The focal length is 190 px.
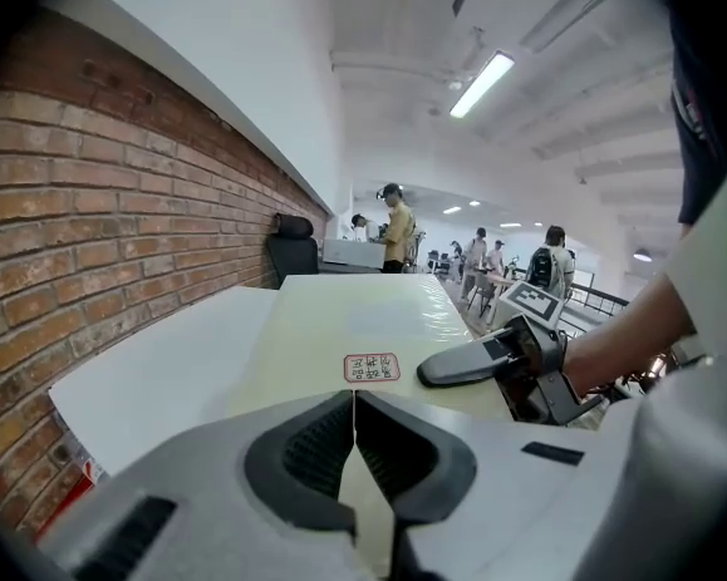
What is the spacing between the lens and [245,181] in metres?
0.754

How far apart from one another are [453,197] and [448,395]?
4.215 metres

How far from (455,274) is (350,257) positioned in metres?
3.382

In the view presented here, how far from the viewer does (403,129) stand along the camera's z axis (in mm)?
2763

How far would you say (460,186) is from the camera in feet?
10.315

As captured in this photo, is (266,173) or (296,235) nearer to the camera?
(266,173)

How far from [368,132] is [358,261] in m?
2.608

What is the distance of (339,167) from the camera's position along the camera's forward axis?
2751 millimetres

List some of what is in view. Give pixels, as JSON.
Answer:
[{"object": "thin folder", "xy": [364, 325]}]

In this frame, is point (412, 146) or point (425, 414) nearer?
point (425, 414)

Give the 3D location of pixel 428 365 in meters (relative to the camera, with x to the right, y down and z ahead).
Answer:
(0.054, 0.061, 0.145)

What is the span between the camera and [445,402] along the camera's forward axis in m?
0.131

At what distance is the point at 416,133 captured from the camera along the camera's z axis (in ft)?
9.119

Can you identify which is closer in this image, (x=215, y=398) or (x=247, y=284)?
(x=215, y=398)

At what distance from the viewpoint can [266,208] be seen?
1023 millimetres

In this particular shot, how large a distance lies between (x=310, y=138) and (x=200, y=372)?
5.231ft

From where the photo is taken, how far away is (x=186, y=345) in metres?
0.336

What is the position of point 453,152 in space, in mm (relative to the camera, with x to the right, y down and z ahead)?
(1661, -2503, 2895)
